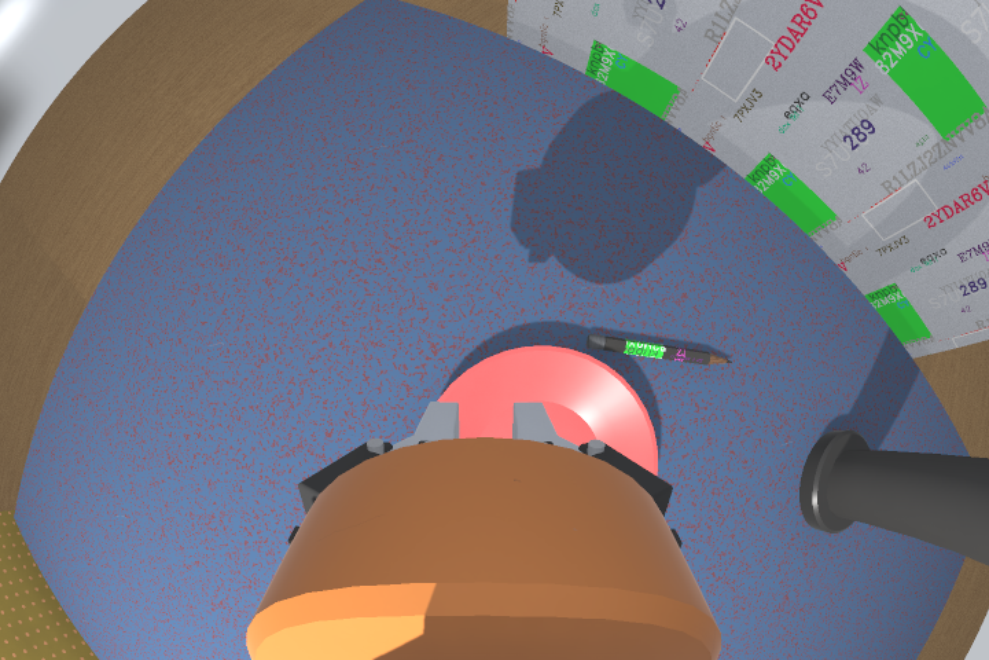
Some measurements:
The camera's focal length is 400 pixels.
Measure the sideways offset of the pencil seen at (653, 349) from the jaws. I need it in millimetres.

right 114

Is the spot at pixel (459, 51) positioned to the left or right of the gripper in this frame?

left

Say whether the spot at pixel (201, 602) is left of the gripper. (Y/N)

Y

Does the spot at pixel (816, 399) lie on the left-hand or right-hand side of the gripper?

right

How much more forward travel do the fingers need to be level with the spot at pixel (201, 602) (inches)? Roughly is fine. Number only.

1

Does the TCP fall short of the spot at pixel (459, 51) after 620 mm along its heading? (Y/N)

N

